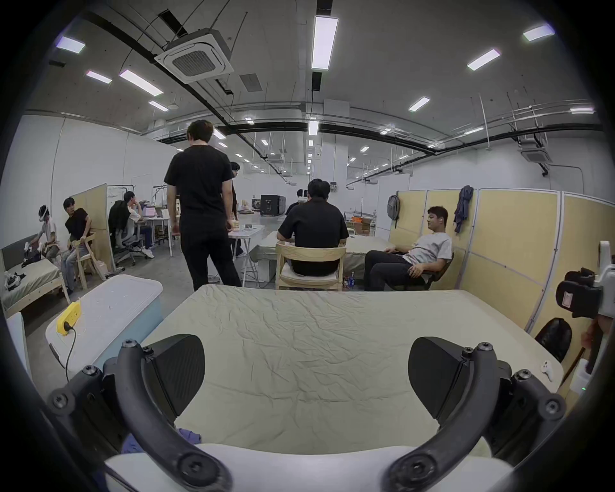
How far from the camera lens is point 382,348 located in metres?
0.626

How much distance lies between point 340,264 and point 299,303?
2.062 feet

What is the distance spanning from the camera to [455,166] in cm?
480.6

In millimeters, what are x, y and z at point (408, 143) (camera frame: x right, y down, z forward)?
(3727, -3829, 5408)

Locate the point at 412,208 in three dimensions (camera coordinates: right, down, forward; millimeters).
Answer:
(1693, -629, 2613)

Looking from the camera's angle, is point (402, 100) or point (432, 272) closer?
point (432, 272)

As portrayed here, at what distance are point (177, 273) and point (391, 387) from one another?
285.6 centimetres

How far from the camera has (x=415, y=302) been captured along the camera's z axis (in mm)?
970

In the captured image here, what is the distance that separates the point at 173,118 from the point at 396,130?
9.305 meters

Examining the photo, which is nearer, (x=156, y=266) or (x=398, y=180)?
(x=156, y=266)

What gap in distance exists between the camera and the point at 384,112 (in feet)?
18.867

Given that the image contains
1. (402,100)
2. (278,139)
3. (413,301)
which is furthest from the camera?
(278,139)

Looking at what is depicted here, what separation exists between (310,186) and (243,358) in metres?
1.314

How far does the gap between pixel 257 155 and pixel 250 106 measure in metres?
2.309

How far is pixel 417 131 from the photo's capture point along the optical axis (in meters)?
5.903

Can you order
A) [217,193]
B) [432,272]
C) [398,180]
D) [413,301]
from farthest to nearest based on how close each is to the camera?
[398,180] → [432,272] → [217,193] → [413,301]

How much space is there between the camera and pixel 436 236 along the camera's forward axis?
4.811 ft

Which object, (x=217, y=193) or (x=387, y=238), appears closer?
(x=217, y=193)

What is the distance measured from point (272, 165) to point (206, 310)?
768.6cm

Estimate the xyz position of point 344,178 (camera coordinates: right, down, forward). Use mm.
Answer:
(1348, -2484, 6260)

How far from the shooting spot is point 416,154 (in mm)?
6664

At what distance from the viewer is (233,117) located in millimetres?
5224

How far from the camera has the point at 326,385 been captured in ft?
1.541
